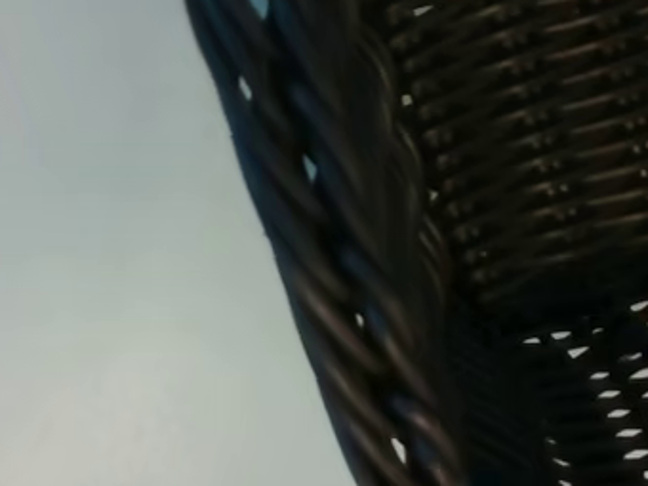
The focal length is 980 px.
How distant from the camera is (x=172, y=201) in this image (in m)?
0.204

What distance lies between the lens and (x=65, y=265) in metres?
0.205

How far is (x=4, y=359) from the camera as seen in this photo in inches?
8.22

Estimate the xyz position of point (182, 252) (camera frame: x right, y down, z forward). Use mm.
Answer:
(-30, 2, 207)

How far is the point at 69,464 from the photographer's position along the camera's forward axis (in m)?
0.218

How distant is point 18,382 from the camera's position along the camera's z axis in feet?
0.692

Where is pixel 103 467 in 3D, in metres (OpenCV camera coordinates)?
(-0.048, 0.049, 0.220)

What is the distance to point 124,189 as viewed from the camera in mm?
202

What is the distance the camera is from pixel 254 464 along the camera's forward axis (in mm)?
225

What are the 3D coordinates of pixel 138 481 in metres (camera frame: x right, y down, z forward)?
(-0.041, 0.053, 0.222)

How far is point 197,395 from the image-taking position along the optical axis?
0.712 feet

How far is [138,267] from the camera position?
0.207 meters

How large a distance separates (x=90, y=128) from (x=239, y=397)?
2.64 inches
